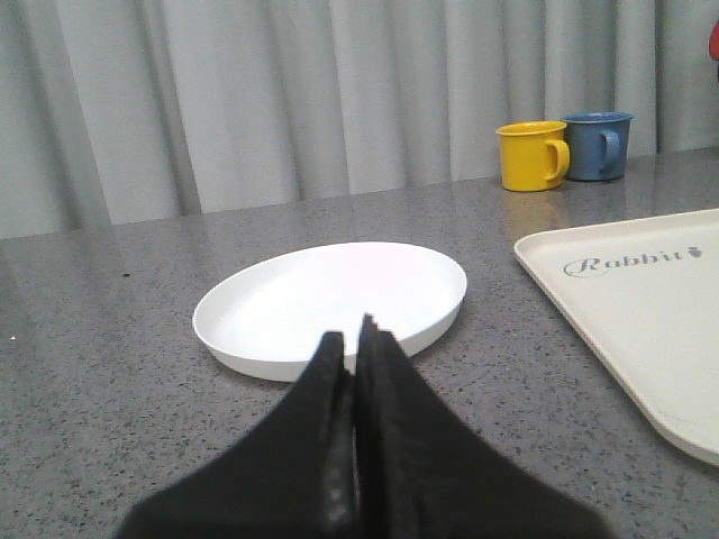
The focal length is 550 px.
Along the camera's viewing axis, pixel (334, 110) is 694 millimetres out.
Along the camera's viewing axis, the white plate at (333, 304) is 403 millimetres out.
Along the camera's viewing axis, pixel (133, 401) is 315 millimetres out.
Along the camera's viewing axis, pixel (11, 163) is 681 millimetres out.
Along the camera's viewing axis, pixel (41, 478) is 261 millimetres out.
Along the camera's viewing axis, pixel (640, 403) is 242 millimetres out.
